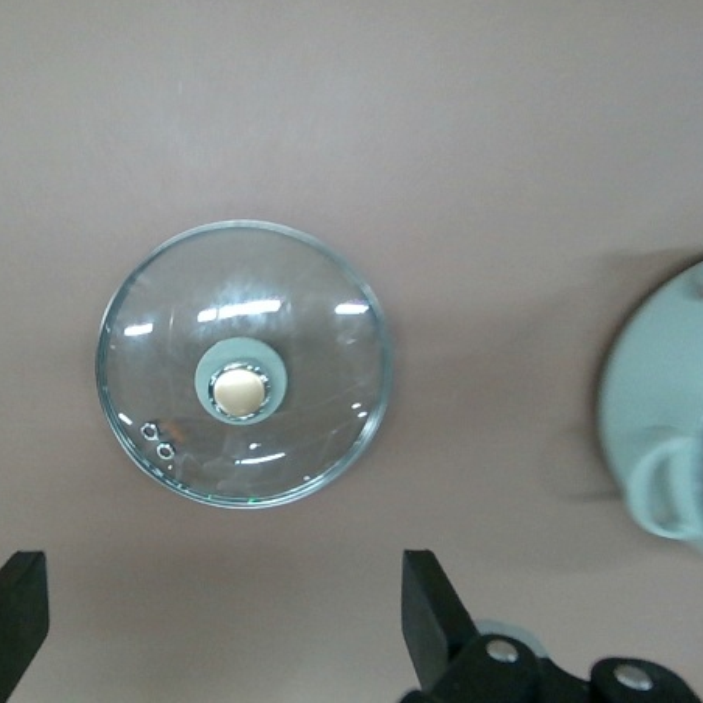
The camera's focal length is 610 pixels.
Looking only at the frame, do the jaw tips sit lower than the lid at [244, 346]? Yes.
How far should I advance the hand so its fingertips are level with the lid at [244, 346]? Roughly 31.7 cm ahead of the tips.
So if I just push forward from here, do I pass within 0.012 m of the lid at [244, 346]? no
